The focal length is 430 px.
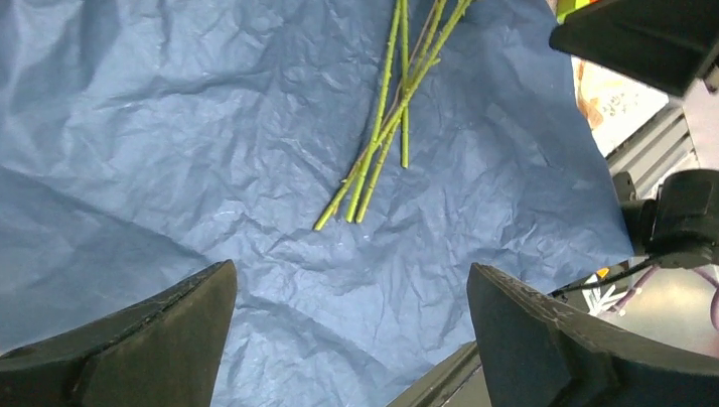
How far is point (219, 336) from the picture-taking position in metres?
0.13

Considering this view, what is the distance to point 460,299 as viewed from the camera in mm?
388

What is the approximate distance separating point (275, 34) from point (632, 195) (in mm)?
480

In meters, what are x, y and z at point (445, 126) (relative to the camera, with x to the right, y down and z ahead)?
(0.079, -0.071, 0.403)

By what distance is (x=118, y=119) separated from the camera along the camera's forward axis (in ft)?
0.86

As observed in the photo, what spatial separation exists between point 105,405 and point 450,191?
35.2 cm

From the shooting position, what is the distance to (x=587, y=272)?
440mm

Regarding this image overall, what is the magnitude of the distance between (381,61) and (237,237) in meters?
0.19

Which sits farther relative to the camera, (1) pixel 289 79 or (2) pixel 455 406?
(2) pixel 455 406

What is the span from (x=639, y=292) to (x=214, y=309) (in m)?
0.58

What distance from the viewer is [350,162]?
349 millimetres

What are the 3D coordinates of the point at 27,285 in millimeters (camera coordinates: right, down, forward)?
(-167, 41, 213)

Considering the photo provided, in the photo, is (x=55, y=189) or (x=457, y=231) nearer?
(x=55, y=189)

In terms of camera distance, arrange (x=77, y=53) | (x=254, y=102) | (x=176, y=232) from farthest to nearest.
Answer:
1. (x=254, y=102)
2. (x=176, y=232)
3. (x=77, y=53)

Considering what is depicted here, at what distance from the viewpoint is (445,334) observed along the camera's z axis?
1.229 ft

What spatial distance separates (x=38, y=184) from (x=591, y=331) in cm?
27.1

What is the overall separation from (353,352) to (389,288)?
5.8 centimetres

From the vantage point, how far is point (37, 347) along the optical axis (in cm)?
7.8

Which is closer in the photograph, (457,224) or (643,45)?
(643,45)

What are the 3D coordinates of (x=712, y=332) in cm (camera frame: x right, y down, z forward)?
(53.7, 19.7, 64.5)

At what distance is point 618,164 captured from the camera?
55.6 centimetres

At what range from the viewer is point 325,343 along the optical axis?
0.32 meters

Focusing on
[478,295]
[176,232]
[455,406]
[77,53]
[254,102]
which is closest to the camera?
[478,295]
